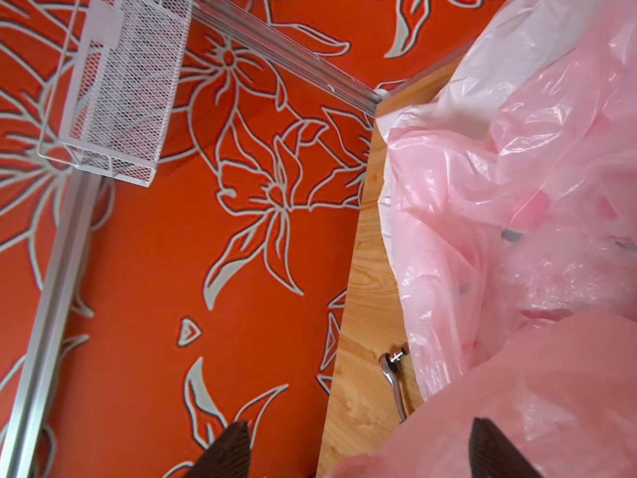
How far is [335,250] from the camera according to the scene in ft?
2.253

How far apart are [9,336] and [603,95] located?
703mm

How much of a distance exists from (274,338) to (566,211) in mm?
505

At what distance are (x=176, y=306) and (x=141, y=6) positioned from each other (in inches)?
14.81

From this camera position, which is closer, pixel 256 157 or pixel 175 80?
pixel 175 80

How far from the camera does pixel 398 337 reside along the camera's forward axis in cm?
48.2

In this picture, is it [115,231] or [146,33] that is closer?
[146,33]

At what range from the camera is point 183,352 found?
557 mm

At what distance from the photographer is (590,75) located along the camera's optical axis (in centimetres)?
25.8

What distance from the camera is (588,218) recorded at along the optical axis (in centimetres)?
26.5

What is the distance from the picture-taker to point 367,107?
28.03 inches

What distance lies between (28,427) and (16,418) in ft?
0.059

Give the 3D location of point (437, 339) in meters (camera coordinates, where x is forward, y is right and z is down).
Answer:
(0.322, 0.123, 0.097)

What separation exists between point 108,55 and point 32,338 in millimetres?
336

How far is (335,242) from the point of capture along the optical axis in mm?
687

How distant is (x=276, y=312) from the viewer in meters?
0.627

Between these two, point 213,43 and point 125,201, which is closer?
point 125,201

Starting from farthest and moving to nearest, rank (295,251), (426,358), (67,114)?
(295,251) > (67,114) > (426,358)

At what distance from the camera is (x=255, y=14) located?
58.7 cm

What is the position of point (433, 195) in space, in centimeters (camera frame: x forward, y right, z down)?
(36.7, 13.5, -4.7)

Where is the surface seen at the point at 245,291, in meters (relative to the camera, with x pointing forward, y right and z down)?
(0.604, -0.125, 0.088)

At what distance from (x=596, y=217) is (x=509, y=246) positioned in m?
0.085

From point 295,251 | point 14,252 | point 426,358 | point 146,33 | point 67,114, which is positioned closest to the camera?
point 426,358
